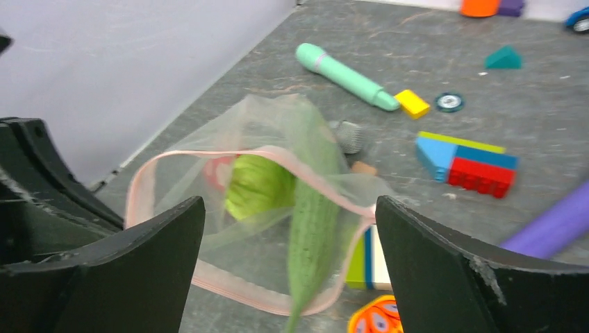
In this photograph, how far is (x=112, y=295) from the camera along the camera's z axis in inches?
2.87

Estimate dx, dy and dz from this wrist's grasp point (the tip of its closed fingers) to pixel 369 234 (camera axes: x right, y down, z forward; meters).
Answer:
(0.087, 0.058, 0.186)

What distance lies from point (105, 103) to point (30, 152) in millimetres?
478

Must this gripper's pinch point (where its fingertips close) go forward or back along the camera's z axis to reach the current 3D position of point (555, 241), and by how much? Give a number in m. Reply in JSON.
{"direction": "forward", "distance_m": 0.133}

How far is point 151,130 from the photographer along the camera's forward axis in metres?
0.669

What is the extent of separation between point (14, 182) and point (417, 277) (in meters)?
0.189

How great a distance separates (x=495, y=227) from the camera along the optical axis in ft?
1.082

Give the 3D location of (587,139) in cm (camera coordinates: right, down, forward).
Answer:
(35.2, -3.4, 35.6)

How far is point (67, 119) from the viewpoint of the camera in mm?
542

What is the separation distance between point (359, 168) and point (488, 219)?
0.536ft

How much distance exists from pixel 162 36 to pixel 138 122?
186 millimetres

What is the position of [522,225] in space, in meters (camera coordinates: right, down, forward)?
(0.249, 0.063, 0.323)

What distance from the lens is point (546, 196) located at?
0.333 m

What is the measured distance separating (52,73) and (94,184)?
217 millimetres

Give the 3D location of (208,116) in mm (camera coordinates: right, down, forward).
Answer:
(-166, -100, 589)

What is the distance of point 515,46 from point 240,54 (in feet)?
1.778

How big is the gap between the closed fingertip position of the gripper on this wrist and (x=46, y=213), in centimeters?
12.9

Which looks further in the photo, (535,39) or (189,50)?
(189,50)

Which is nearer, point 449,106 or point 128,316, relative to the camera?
point 128,316

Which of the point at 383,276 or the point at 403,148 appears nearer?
the point at 383,276

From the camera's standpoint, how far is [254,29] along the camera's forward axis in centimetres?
76.3

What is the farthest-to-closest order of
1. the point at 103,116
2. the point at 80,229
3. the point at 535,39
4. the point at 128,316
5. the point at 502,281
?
the point at 103,116, the point at 535,39, the point at 80,229, the point at 128,316, the point at 502,281

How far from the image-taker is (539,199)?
33.3 centimetres

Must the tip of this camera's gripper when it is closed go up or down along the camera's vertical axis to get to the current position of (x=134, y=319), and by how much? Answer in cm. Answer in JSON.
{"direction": "down", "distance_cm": 2.6}

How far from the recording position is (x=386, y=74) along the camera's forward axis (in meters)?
0.515

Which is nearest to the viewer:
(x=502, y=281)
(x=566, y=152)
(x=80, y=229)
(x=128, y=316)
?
(x=502, y=281)

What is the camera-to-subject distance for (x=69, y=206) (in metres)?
0.167
